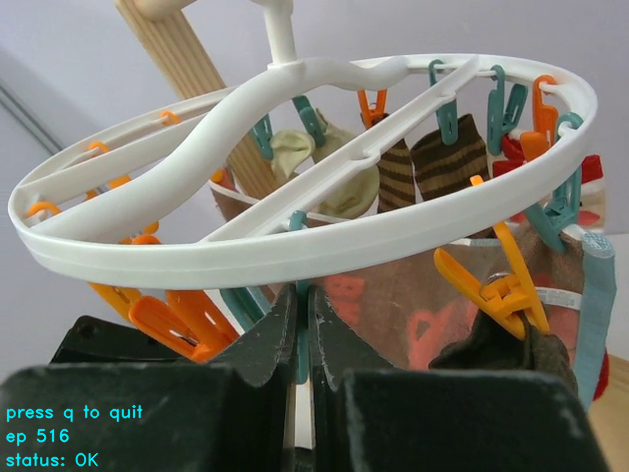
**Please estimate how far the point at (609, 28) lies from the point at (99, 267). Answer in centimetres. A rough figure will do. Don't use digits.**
Fifty-five centimetres

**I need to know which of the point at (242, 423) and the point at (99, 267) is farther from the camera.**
The point at (99, 267)

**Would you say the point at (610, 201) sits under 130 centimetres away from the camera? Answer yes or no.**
Yes

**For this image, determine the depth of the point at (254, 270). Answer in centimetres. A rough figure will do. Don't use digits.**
Twelve centimetres

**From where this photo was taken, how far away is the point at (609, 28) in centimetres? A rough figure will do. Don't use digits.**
Forty-two centimetres

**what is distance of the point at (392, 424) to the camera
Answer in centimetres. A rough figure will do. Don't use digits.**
Three centimetres

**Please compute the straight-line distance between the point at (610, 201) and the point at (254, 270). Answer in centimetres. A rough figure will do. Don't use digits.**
Sixty-five centimetres

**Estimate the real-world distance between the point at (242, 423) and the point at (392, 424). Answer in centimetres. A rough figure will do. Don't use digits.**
Two centimetres

